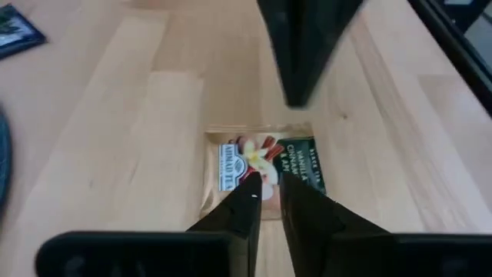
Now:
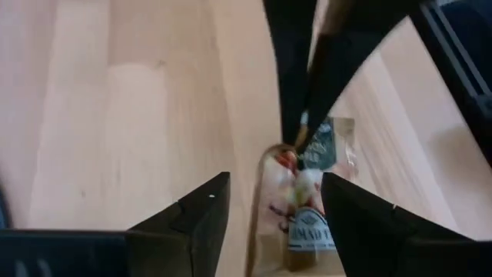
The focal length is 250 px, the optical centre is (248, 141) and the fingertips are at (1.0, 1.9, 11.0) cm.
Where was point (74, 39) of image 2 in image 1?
[129, 45]
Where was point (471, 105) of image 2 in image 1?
out of view
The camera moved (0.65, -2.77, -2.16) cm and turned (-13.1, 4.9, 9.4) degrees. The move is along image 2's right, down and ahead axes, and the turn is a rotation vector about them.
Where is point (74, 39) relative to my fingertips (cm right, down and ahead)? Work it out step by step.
In image 1: (129, 45)
Lens distortion: small
Without the rotation = (129, 45) rotated by (13.1, -4.9, -9.4) degrees = (63, -8)
Disparity in y = -8 - 39 = -47 px
Pixels from centre = -8 - 141 = -149 px
Depth = (focal length × move down - pixels from centre × move ahead) / disparity = (250 × (-2.77) - (-149) × (-2.16)) / (-47) = (-692.5 - 321.84) / (-47) = -1014.34 / (-47) = 21.6 cm
Right of the camera ≈ -15.3 cm
Down from the camera ≈ -8.9 cm
Offset = (right, down, depth) - fingertips = (-15.3, -8.9, 21.6) - (1.0, 1.9, 11.0) = (-16.3, -10.8, 10.6) cm
Would closing now pinch that exact spot? no
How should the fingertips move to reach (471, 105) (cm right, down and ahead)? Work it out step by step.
In image 1: out of view, so can't triangulate
Depth ≈ 20.1 cm
Right of the camera ≈ 18.2 cm
Down from the camera ≈ -2.9 cm
Offset = (right, down, depth) - fingertips = (18.2, -2.9, 20.1) - (1.0, 1.9, 11.0) = (17.2, -4.8, 9.1) cm
Would closing now pinch that exact spot? no
